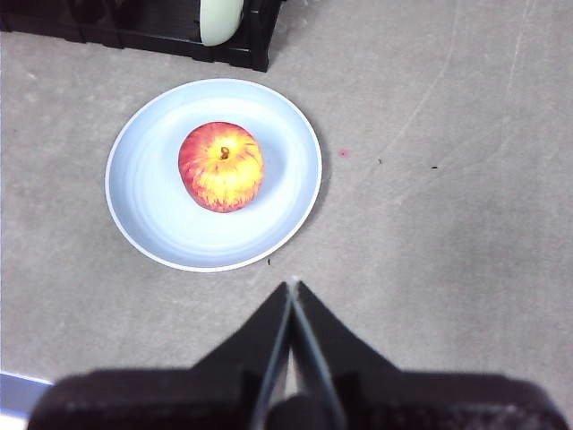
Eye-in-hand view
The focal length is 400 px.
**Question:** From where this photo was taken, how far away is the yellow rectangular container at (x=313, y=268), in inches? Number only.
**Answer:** not found

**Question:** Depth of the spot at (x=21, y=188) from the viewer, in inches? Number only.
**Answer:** 15.5

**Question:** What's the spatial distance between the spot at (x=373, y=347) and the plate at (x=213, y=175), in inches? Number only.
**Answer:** 7.6

